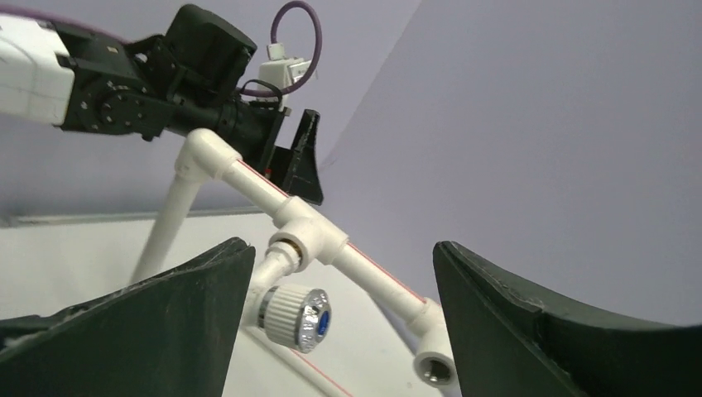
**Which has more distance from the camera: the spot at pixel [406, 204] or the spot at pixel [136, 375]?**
the spot at pixel [406, 204]

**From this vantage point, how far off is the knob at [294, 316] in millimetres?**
roughly 217 mm

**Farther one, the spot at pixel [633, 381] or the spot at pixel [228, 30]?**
the spot at pixel [228, 30]

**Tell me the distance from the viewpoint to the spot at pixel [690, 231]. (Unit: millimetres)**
roughly 511 mm

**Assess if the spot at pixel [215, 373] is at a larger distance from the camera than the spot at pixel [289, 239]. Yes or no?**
no

